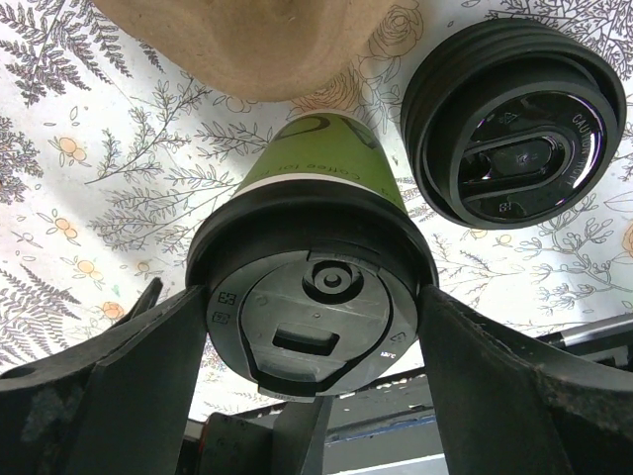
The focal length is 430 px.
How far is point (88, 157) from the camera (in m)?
0.252
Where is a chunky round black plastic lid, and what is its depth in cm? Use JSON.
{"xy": [514, 106], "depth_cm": 16.4}
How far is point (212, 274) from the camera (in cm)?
13.8
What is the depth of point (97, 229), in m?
0.283
